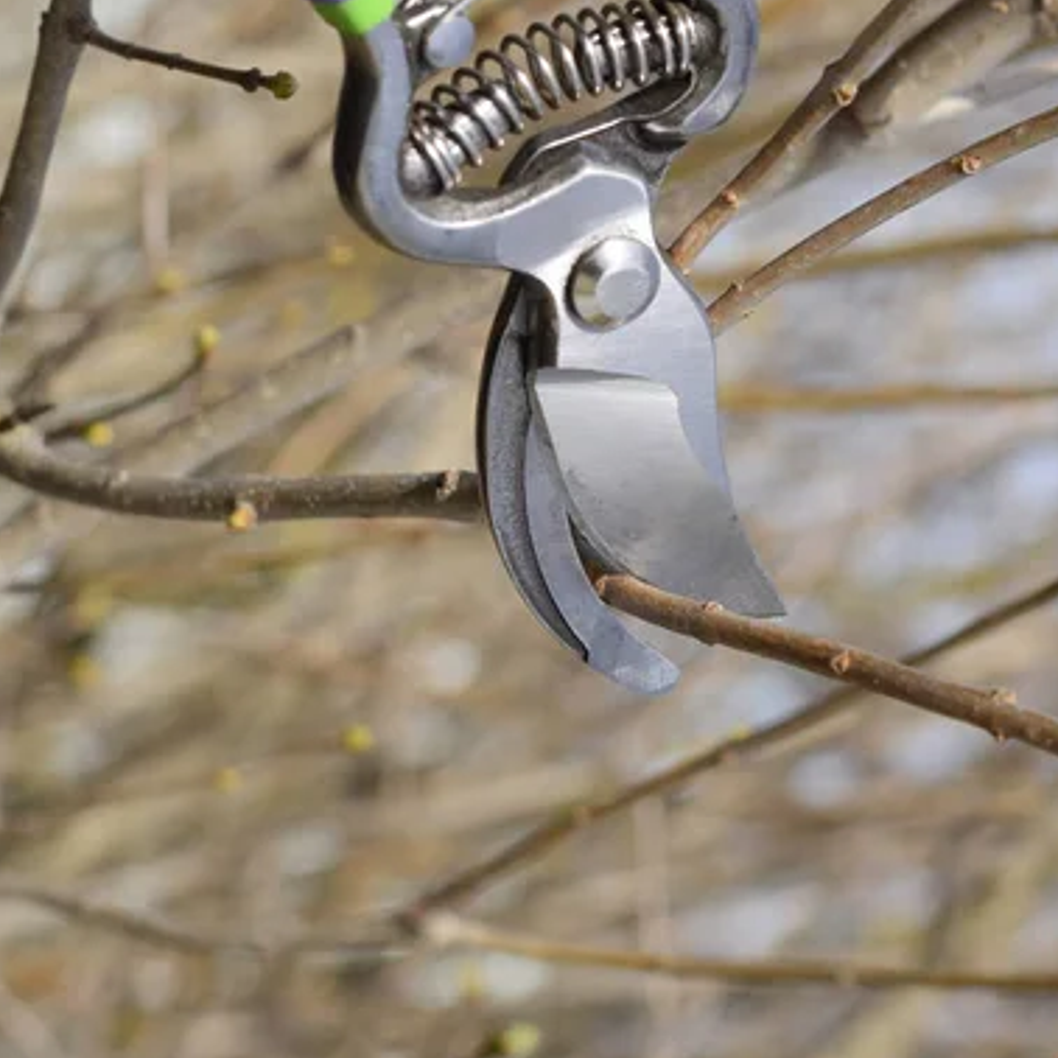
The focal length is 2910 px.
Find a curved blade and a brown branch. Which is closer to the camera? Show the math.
Curved blade: at (547, 519), depth: about 44.3 cm
Brown branch: at (843, 972), depth: about 59.3 cm
Compare the depths: 44.3 < 59.3
Closer: curved blade
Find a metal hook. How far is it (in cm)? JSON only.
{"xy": [449, 15], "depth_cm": 40.8}
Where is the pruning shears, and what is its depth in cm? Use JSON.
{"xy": [547, 214], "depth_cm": 42.5}
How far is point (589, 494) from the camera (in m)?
0.438
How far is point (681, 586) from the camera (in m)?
0.446
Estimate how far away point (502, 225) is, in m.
0.420
